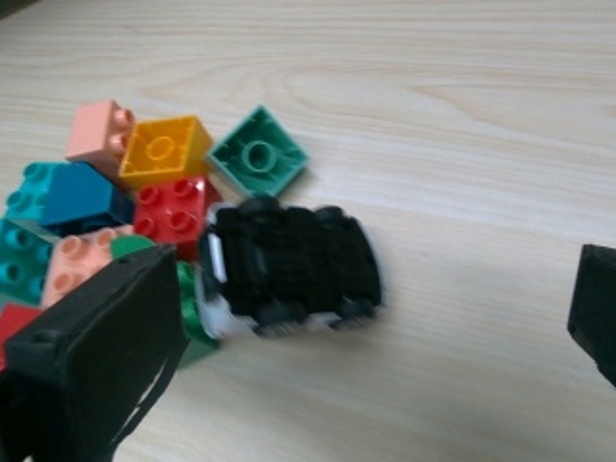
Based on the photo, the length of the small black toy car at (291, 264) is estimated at 6.2cm.
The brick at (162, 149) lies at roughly 19.6cm from the camera.
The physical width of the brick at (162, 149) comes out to 4.0cm.
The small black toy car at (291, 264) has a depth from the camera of 12.9cm.
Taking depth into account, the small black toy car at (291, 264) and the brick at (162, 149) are 10.7cm apart.
